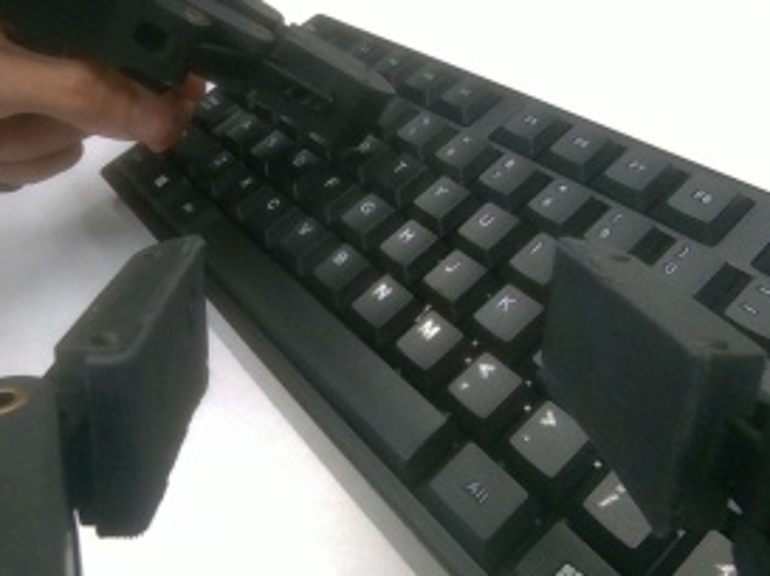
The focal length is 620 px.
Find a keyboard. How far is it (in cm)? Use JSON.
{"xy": [382, 241], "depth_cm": 19.1}
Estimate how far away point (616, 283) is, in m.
0.08
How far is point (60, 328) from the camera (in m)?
0.23
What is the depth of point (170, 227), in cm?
22.7
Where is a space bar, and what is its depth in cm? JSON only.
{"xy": [385, 410], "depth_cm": 15.2}
